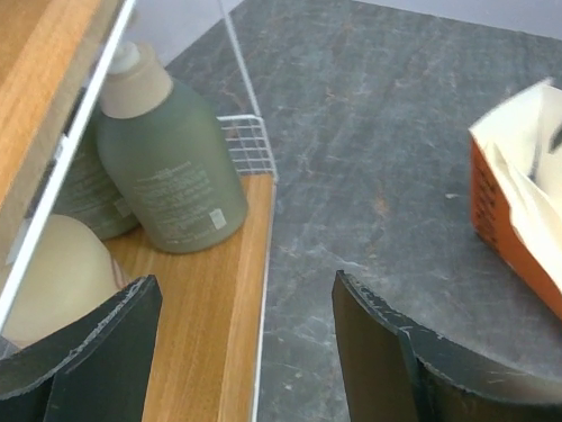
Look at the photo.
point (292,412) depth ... 31.8 centimeters
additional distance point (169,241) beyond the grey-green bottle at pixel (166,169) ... 5.5 centimeters
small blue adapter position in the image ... not in the image
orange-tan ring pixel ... not in this picture
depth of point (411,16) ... 57.2 centimeters
